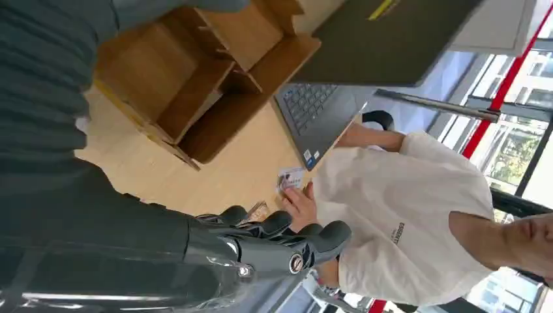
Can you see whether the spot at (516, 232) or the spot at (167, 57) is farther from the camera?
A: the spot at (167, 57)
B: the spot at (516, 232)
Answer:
B: the spot at (516, 232)
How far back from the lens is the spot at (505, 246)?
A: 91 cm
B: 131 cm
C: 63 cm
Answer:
C: 63 cm
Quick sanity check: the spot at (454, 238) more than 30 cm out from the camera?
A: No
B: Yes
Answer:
B: Yes
